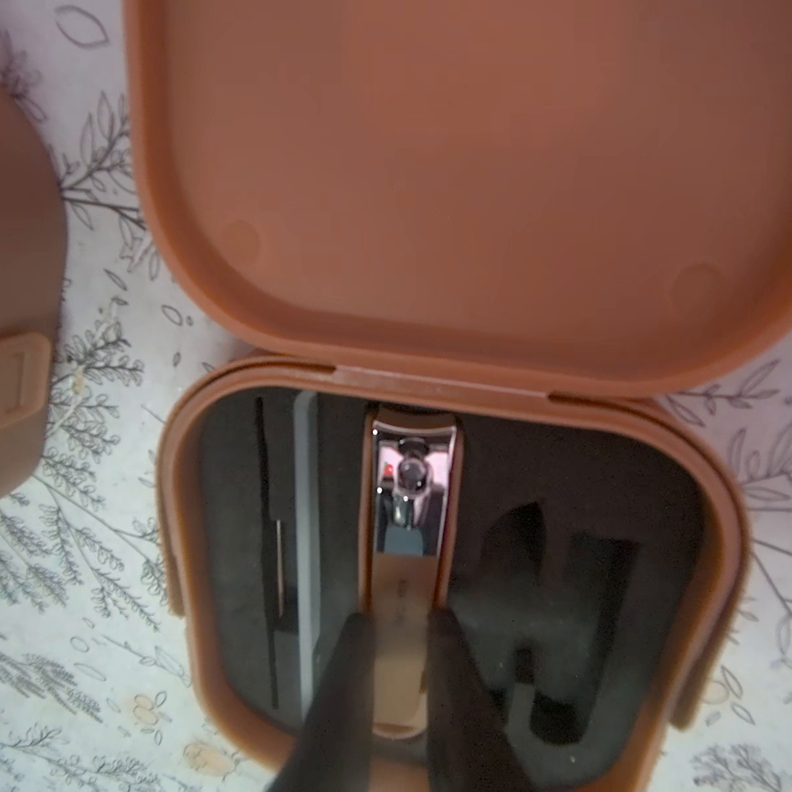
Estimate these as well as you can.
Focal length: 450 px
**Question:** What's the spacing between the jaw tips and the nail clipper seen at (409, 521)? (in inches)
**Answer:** The gap is 1.1 inches.

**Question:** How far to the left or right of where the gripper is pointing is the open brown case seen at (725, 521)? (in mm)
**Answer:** About 53 millimeters right.

